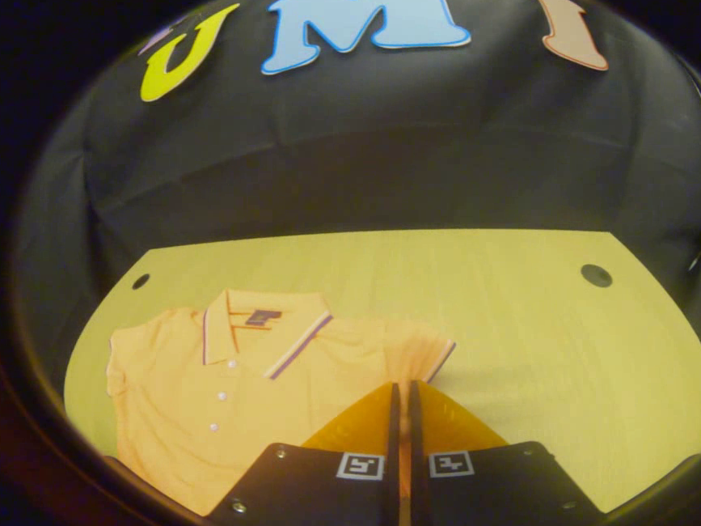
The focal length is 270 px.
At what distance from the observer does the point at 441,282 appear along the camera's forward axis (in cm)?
29.9

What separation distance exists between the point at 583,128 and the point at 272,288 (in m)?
0.561

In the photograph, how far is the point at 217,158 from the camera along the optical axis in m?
0.427

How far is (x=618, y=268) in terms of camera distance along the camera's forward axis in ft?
0.798

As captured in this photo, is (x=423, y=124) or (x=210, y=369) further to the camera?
(x=423, y=124)

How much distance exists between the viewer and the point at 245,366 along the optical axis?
0.236 m

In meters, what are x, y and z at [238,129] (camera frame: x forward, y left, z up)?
(0.386, 0.219, 0.278)

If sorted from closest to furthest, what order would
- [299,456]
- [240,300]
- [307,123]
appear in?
[299,456] → [240,300] → [307,123]

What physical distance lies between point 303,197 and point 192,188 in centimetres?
27.9

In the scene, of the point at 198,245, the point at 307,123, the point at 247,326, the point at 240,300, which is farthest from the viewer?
the point at 198,245

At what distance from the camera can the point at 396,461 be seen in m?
0.059

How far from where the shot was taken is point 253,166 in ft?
1.399

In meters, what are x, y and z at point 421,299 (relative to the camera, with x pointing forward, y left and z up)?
(0.283, -0.079, -0.046)

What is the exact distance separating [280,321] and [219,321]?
8.8 centimetres

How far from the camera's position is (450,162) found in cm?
35.4

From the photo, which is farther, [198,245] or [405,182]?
[198,245]

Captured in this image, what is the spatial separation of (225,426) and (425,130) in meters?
0.480

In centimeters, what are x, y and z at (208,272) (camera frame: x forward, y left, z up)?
(41.4, 25.3, -1.2)

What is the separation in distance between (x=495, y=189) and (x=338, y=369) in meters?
0.368

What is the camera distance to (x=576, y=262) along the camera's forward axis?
277 millimetres

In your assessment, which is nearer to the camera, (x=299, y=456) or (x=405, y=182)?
(x=299, y=456)

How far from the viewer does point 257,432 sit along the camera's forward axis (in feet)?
0.576

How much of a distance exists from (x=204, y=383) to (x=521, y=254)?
44.4cm
